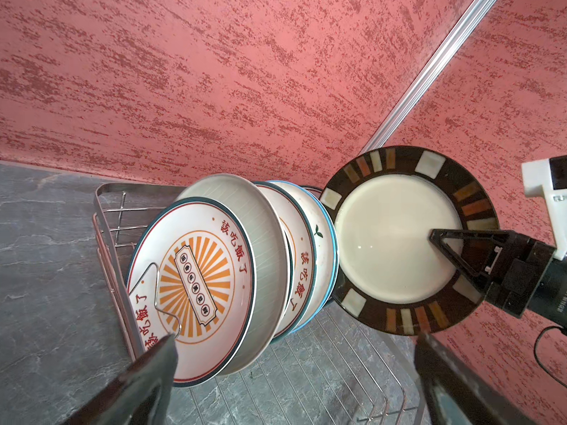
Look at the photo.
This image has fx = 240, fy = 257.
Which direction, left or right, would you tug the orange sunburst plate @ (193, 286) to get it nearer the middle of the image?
Right.
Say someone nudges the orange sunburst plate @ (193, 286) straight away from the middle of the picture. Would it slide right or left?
Left.
